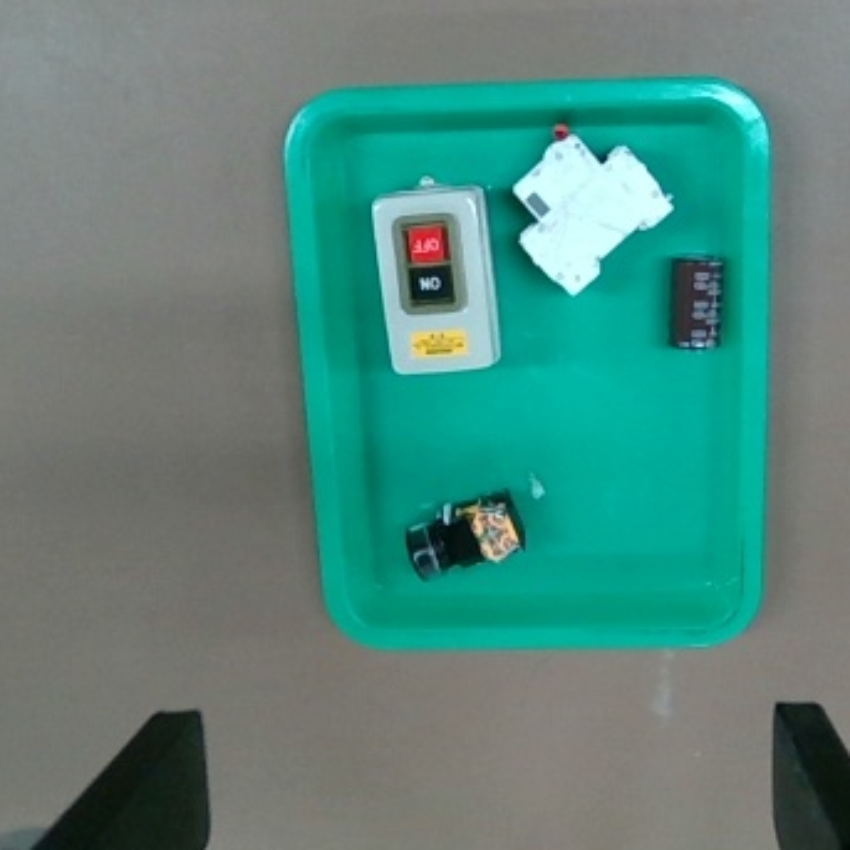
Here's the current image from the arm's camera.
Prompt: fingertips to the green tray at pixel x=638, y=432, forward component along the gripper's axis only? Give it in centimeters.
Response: 41.7

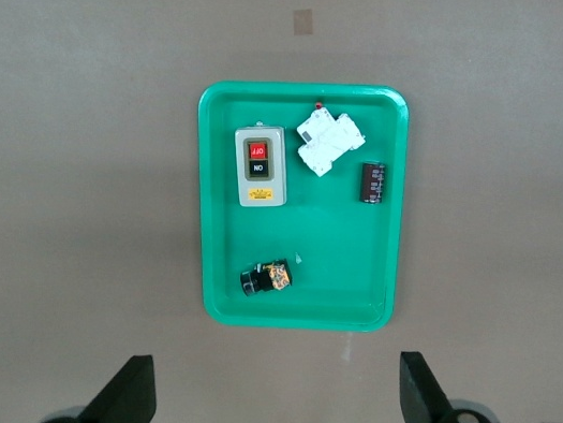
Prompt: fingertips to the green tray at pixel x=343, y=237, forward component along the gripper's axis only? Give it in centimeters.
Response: 41.7

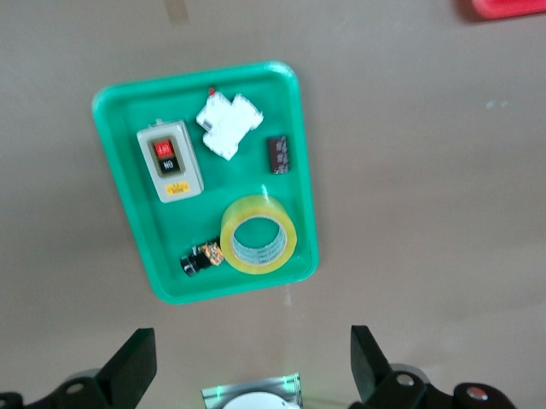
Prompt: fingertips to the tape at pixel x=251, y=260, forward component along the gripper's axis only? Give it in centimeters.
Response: 33.6

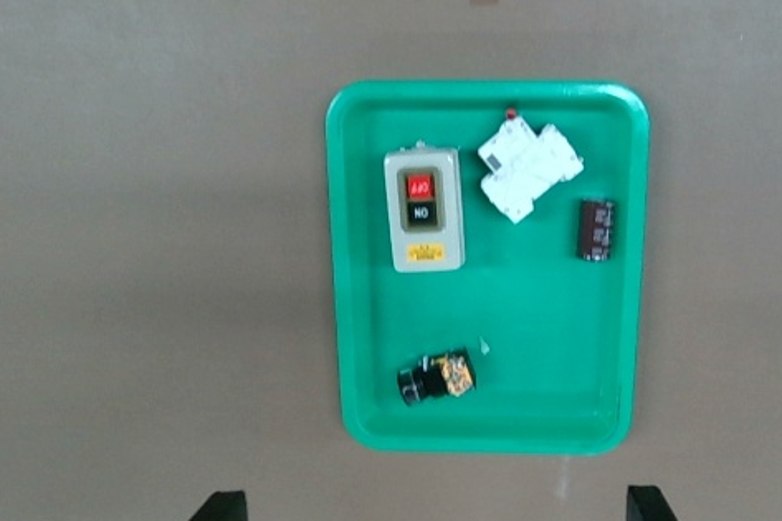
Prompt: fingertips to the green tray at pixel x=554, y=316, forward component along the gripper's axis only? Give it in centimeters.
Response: 42.2

